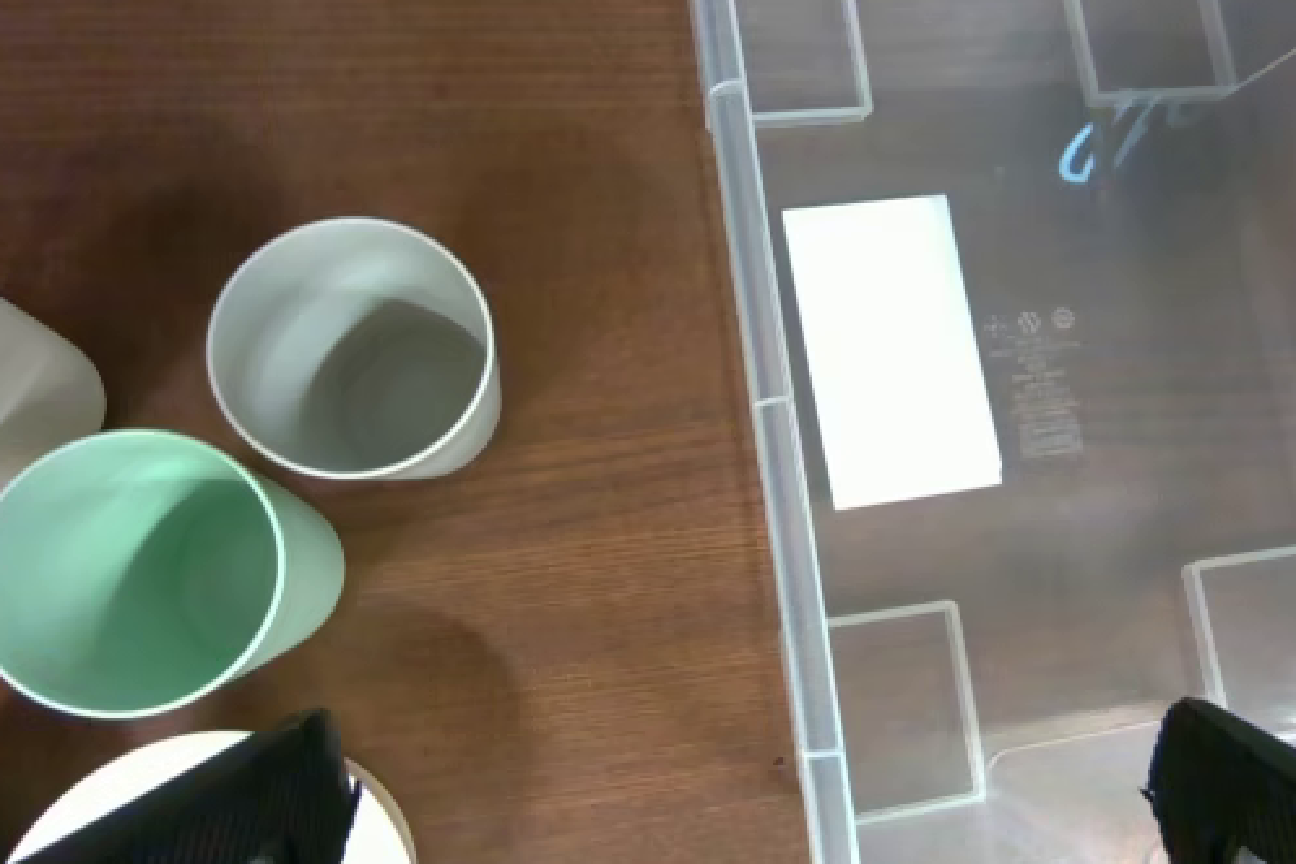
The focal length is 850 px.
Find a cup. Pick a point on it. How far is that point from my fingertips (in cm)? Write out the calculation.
Where the fingertips would meet: at (750, 752), depth: about 9.5 cm
Cup: at (350, 329), depth: about 29.7 cm
Ahead = object depth - fingertip depth = 29.7 - 9.5 = 20.2 cm
Right of the fingertips: about -14.4 cm
Down from the fingertips: about -7.8 cm
Straight-line distance = sqrt(ahead^2 + right^2 + down^2) = sqrt(20.2^2 + (-14.4)^2 + (-7.8)^2) = 26.0 cm
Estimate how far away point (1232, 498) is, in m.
0.360
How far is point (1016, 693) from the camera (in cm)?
33.5
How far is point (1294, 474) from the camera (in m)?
0.365
